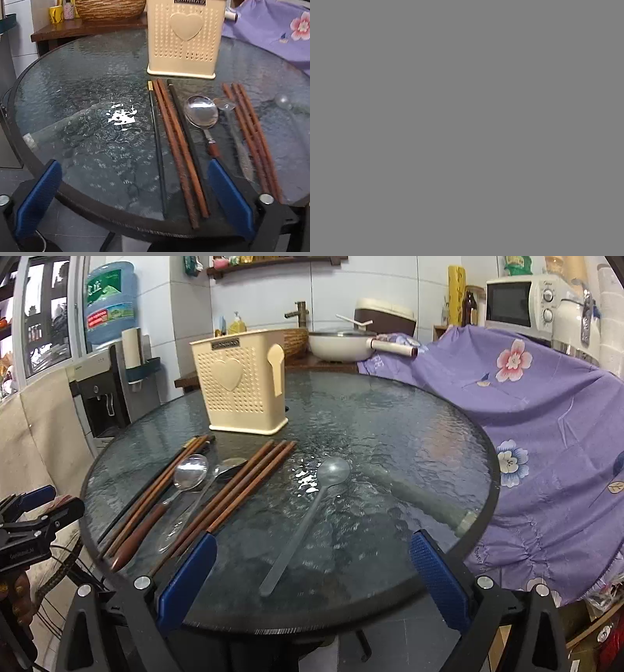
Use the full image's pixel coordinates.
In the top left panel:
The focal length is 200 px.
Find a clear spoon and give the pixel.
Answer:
(225, 107)

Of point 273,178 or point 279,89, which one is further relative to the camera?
point 279,89

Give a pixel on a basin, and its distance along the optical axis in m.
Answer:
[110,6], 0.748 m

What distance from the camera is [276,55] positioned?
563 millimetres

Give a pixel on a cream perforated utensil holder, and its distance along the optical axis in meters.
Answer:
[186, 34], 0.307 meters

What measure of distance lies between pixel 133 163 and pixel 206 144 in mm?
88

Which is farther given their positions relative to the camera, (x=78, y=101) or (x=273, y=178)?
(x=78, y=101)

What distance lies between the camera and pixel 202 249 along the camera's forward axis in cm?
13.7

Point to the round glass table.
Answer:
(88, 98)

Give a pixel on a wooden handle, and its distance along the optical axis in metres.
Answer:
[213, 149], 0.203 metres

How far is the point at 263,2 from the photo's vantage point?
0.869m

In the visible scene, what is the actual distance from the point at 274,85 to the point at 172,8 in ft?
0.898

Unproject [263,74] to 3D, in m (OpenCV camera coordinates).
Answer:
(0.267, -0.117, 0.409)

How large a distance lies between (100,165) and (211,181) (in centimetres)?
12.0

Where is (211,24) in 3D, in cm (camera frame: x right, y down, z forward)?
(10.1, -17.0, 29.3)

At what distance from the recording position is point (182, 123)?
24.6cm

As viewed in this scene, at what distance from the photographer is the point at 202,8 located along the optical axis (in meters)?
0.274

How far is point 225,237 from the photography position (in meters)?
0.133

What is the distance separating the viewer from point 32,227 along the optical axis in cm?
6.4

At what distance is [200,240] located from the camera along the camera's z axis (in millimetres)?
135

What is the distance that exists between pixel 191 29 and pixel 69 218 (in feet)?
2.940

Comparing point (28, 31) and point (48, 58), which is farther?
point (28, 31)
